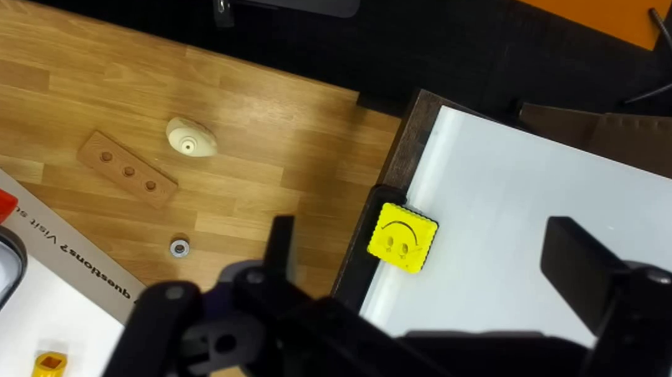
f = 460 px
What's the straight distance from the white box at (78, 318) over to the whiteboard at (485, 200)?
About 43.4 centimetres
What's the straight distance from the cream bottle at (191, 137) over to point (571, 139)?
About 102.2 centimetres
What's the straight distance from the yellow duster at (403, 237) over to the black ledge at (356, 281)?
About 7.7 centimetres
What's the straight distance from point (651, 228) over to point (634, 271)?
About 25.5 centimetres
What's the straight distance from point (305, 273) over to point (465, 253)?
About 31.7 centimetres
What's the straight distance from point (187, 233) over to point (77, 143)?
About 17.0 centimetres
